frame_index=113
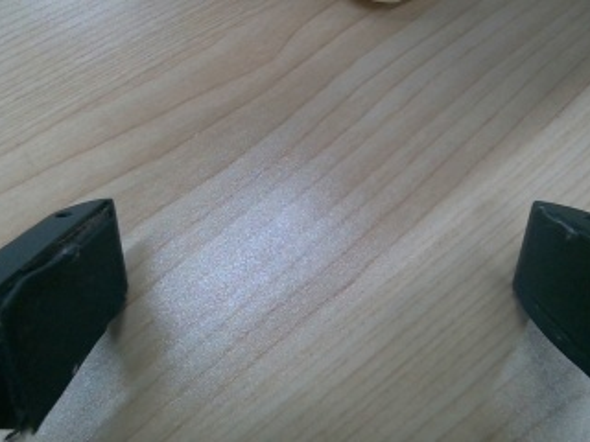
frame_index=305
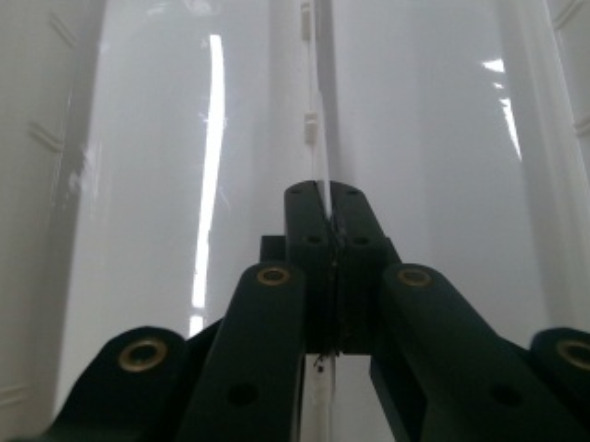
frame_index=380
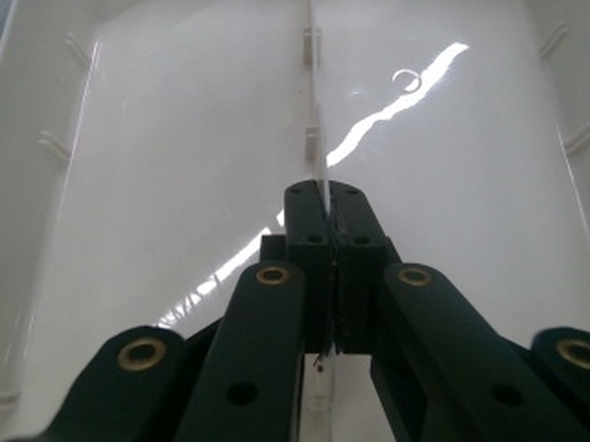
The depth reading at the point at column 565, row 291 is 0.163 meters.
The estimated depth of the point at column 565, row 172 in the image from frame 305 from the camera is 0.187 meters.
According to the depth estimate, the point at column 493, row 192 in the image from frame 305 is 0.188 meters from the camera.
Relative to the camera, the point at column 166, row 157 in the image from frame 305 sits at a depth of 0.201 meters.
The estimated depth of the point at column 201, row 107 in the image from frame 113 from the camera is 0.117 meters.
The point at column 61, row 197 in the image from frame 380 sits 0.190 meters from the camera.
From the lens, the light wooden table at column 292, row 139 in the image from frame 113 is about 0.114 meters away.
